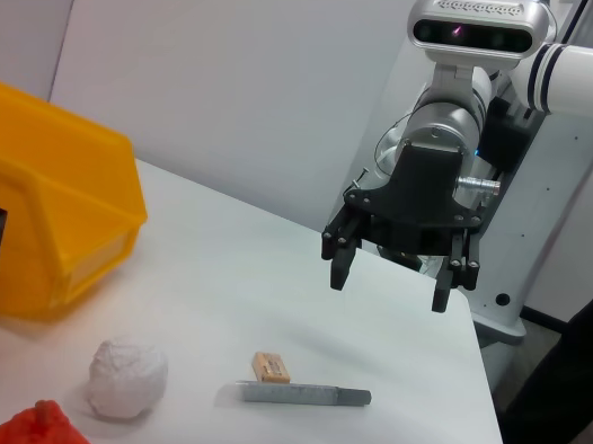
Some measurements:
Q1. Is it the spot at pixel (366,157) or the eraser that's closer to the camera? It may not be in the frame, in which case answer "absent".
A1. The eraser is the nearer one.

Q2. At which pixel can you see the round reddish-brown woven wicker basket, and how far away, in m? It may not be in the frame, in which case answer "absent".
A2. absent

